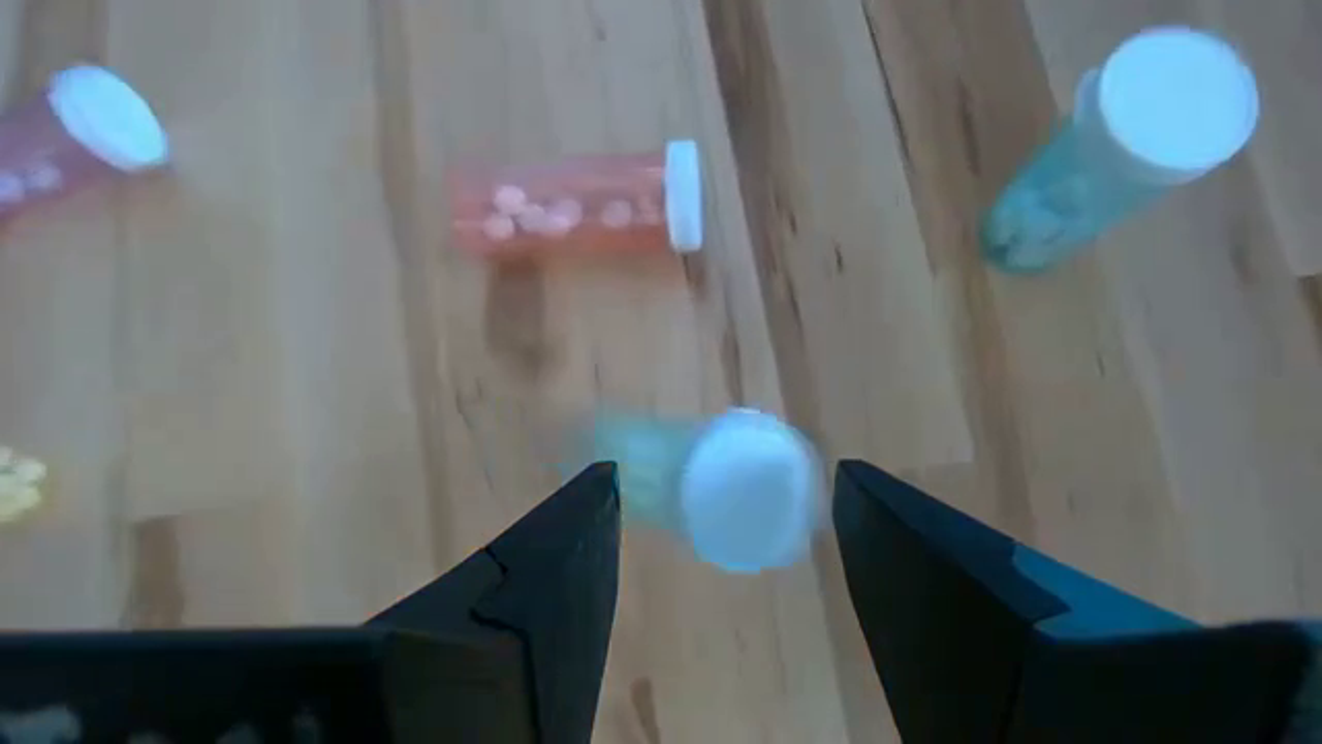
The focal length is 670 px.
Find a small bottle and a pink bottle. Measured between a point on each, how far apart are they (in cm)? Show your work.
Small bottle: pixel (1163, 120), depth ≈ 11.4 cm
Pink bottle: pixel (593, 203), depth ≈ 17.9 cm
Offset across the image ≈ 10.5 cm
Depth offset = 17.9 − 11.4 = 6.5 cm
Straight-line distance = √(offset across the image² + depth offset²) = √(10.5² + 6.5²) = 12.3 cm
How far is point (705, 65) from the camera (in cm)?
18.8
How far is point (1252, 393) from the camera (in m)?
0.162
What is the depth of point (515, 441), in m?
0.172
